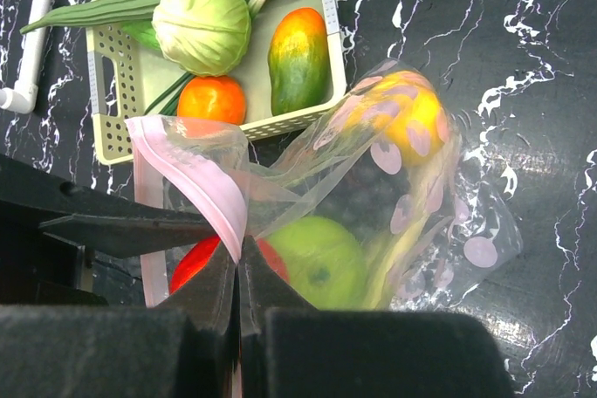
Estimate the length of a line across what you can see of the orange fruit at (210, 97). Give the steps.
Actual size ≈ 7.2 cm
Edge pixels: (182, 93), (245, 102)
Size in pixels = √((245 − 182)² + (102 − 93)²) = 64 px
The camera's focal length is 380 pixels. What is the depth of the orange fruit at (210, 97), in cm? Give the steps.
Depth = focal length × actual size ÷ size in pixels = 380 × 7.2 ÷ 64 = 42.8 cm
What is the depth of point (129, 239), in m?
0.192
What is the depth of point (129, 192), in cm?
53.2
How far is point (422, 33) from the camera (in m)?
0.376
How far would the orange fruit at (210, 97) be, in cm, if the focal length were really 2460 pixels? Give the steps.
Depth = focal length × actual size ÷ size in pixels = 2460 × 7.2 ÷ 64 = 276.8 cm
